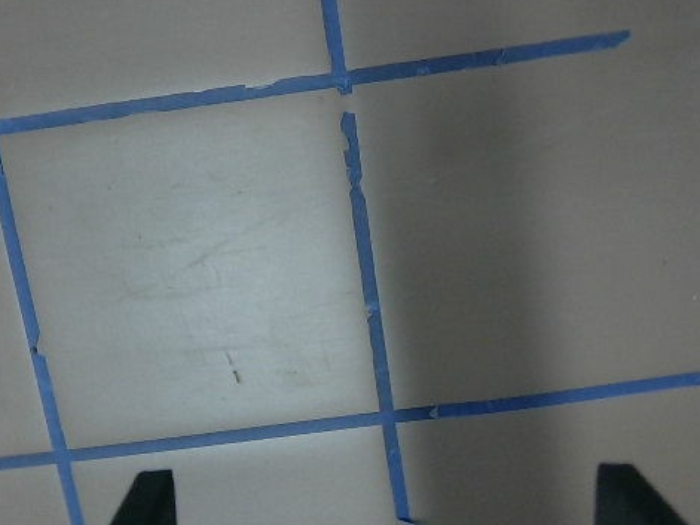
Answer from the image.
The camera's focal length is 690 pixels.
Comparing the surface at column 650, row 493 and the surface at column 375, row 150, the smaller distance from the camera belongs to the surface at column 650, row 493.
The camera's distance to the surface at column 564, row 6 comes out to forty-four centimetres.
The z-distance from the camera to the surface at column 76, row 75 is forty-four centimetres.
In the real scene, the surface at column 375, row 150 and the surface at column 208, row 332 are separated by seventeen centimetres, point to point.
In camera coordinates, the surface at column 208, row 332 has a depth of forty-eight centimetres.
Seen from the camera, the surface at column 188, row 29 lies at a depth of forty-four centimetres.
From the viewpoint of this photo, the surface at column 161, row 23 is forty-four centimetres away.
